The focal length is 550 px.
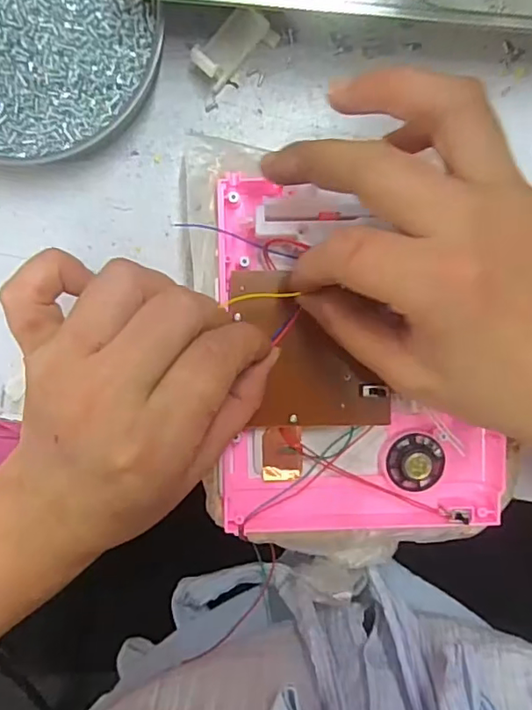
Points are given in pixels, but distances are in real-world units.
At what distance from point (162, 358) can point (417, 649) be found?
6.80 inches

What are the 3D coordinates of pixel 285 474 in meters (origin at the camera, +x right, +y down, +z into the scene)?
(0.010, 0.059, 0.272)

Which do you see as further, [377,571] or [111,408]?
[377,571]

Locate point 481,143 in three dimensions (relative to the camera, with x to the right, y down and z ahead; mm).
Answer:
(70, -68, 179)

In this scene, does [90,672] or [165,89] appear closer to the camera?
[165,89]

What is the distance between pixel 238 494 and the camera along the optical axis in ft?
0.88

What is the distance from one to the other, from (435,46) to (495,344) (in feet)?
0.62

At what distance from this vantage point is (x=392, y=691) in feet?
0.76

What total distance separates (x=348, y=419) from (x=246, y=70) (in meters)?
0.18

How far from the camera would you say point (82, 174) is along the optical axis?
282 millimetres

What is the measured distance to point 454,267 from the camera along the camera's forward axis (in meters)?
0.17

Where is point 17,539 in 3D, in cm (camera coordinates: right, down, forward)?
(-9.8, 7.3, 21.9)

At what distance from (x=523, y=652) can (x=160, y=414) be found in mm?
209

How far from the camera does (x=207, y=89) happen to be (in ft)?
0.91

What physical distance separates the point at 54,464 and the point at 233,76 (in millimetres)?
204

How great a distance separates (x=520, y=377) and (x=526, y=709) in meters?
0.15

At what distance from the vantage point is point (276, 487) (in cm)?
27.1

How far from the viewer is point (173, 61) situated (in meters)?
0.27

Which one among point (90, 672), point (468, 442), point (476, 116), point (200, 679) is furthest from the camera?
point (90, 672)

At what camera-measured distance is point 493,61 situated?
286 mm

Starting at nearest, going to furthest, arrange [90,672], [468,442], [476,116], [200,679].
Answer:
[476,116] → [200,679] → [468,442] → [90,672]

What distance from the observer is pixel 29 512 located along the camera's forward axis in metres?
0.22

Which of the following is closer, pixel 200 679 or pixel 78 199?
pixel 200 679
